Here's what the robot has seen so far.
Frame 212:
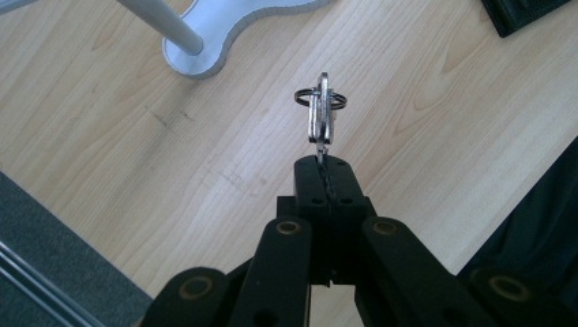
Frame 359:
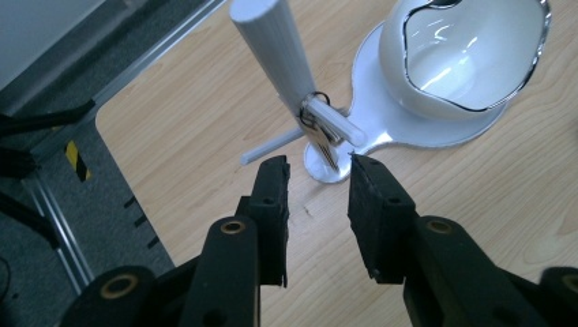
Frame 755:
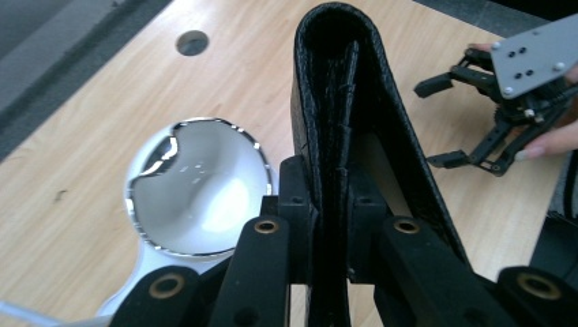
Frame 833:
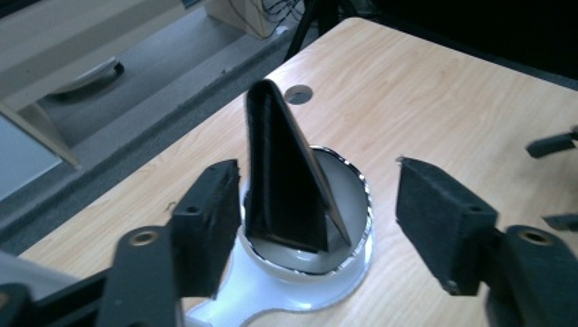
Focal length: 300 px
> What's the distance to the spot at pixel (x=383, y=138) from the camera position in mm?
425 mm.
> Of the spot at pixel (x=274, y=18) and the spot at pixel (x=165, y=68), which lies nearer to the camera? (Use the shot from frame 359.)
The spot at pixel (x=274, y=18).
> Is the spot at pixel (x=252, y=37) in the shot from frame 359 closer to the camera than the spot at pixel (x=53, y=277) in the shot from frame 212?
Yes.
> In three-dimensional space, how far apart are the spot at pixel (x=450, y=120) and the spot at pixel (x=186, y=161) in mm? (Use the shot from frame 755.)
330 mm.
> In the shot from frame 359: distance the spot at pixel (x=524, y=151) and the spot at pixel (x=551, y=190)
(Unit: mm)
44 mm.
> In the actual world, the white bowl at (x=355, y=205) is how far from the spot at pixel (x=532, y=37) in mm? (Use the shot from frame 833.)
788 mm.
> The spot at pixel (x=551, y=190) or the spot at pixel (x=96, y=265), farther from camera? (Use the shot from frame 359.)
The spot at pixel (x=96, y=265).
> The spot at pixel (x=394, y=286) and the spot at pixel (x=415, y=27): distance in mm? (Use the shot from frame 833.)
919 mm.
